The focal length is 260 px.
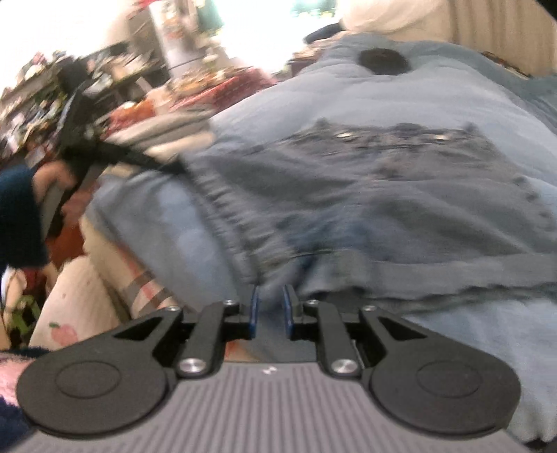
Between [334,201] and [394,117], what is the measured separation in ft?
1.081

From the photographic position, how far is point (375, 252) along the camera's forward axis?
23.8 centimetres

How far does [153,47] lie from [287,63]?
80.15 inches

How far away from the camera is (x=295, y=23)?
6.365ft

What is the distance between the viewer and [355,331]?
8.5 cm

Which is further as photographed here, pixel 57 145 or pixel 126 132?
pixel 126 132

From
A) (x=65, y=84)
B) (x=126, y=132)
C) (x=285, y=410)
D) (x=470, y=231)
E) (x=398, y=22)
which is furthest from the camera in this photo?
(x=65, y=84)

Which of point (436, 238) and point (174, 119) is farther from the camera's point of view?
point (174, 119)

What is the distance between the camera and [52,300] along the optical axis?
1.009 feet

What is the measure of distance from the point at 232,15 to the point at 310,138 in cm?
289.9

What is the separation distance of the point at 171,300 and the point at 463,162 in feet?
1.438

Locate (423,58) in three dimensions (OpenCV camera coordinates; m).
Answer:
(0.892, -0.983, 1.073)

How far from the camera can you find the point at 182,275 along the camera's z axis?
0.885 feet

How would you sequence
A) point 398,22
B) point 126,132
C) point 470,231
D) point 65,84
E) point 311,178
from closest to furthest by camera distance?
point 470,231, point 311,178, point 126,132, point 398,22, point 65,84

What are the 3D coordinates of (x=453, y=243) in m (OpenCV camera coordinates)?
(0.183, 0.013, 0.212)

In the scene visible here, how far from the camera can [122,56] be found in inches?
96.65

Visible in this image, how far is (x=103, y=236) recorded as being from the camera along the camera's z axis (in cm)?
36.0

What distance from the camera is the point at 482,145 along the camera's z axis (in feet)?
1.037

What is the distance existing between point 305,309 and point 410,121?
0.503 metres

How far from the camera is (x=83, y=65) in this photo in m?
2.215

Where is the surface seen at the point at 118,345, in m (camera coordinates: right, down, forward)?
(-0.043, 0.033, 0.061)

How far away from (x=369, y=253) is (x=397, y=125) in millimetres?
340

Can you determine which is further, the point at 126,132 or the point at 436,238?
the point at 126,132
